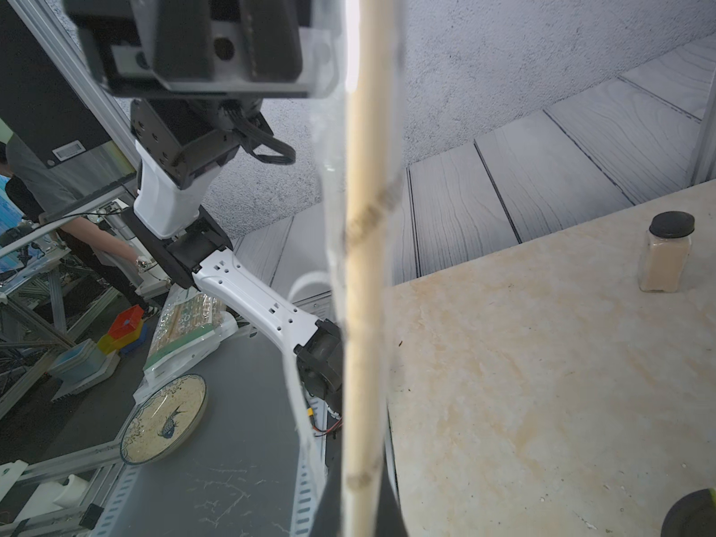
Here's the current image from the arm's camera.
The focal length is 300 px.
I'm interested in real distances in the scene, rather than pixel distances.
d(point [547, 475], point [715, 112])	656 mm
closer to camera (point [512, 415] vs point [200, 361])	point [512, 415]
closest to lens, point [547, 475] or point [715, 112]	point [547, 475]
